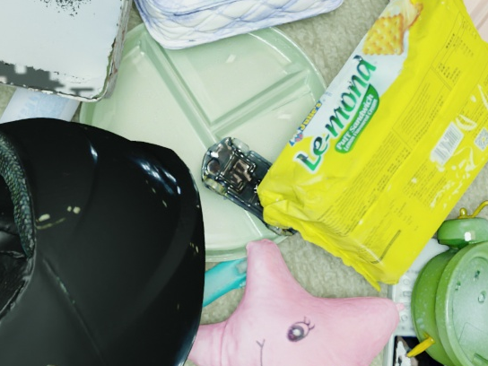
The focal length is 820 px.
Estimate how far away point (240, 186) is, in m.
0.682
